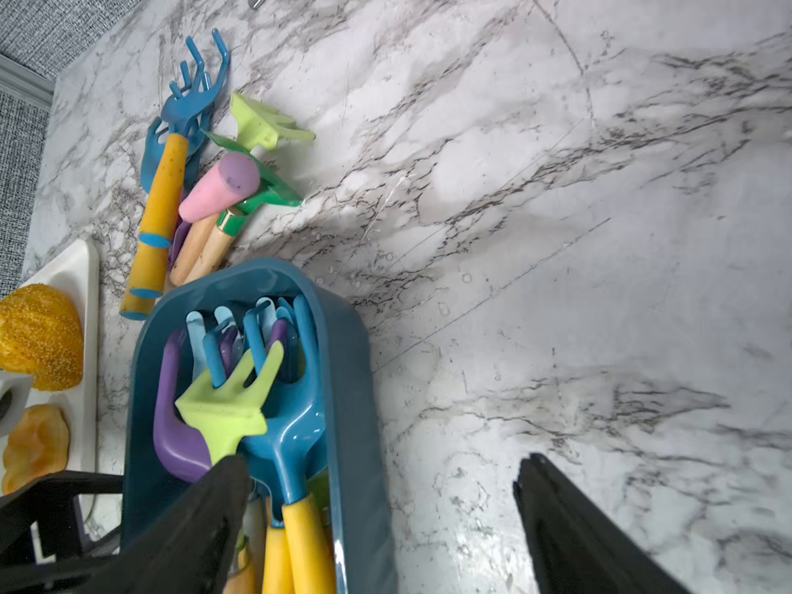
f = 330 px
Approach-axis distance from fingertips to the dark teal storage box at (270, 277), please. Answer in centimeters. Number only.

11.1

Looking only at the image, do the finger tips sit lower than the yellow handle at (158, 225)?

yes

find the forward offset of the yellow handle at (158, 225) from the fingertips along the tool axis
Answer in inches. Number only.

8.6

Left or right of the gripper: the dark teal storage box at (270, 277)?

left

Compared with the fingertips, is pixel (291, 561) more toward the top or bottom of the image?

bottom

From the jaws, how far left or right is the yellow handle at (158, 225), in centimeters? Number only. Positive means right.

-19.8

